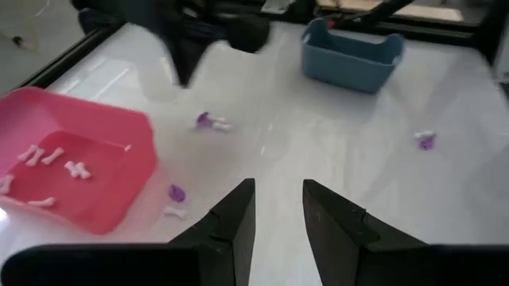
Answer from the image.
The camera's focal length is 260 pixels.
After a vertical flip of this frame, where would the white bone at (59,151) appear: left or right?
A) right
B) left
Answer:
B) left
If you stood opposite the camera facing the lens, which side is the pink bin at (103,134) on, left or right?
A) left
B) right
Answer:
B) right
